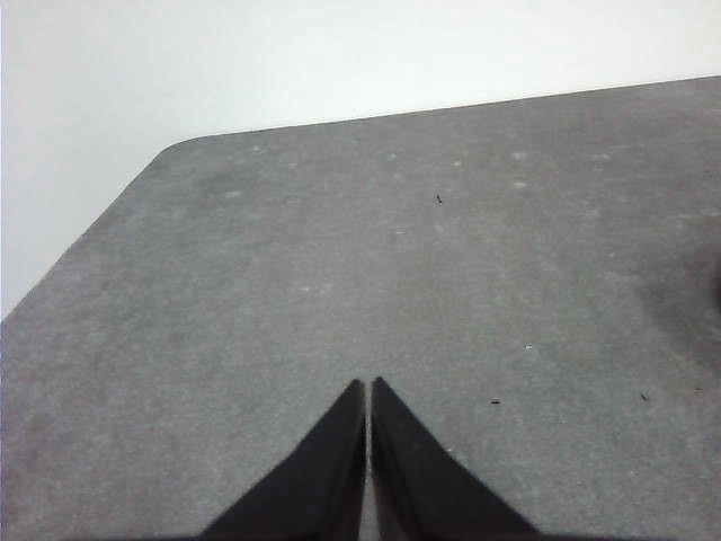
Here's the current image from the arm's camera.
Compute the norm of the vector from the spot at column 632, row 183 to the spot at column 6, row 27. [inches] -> 28.7 in
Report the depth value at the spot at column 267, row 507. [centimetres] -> 7.3 cm
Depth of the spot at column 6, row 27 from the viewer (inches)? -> 24.4 in
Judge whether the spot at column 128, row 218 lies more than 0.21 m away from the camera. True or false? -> true
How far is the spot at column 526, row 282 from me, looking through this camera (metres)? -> 0.350 m
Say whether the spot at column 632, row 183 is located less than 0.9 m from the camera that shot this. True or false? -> true
